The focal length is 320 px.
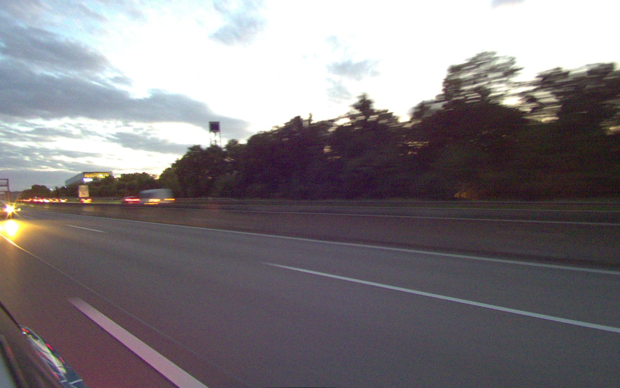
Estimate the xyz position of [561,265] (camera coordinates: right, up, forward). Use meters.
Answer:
(5.33, -1.46, 6.71)

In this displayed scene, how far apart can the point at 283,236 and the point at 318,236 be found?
155 cm

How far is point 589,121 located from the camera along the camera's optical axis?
27.4 meters

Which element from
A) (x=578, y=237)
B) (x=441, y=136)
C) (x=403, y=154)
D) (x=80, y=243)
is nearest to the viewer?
(x=578, y=237)

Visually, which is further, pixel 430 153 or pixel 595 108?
pixel 430 153

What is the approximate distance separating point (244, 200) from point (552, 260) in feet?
157

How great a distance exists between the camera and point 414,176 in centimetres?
3786

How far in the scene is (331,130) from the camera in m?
44.8

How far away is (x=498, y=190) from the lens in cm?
3008

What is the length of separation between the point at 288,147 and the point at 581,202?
127 feet

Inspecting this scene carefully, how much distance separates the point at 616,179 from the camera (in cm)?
2452

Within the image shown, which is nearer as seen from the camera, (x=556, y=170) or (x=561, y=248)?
(x=561, y=248)

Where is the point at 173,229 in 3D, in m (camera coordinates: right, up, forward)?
(-6.48, -1.75, 15.86)

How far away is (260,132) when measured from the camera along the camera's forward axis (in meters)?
56.6

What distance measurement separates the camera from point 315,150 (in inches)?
1730

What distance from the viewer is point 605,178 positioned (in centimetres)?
2490

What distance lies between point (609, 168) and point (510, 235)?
26.2 metres

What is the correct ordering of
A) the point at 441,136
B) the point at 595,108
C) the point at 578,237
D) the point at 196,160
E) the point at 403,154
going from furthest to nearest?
the point at 196,160 > the point at 403,154 > the point at 441,136 > the point at 595,108 > the point at 578,237

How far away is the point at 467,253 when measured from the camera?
26.4 feet

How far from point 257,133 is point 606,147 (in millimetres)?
49845

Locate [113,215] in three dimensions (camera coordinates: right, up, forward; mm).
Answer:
(-15394, -1755, 25819)

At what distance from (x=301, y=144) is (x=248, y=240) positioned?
42.2 metres

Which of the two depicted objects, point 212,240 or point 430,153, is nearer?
point 212,240
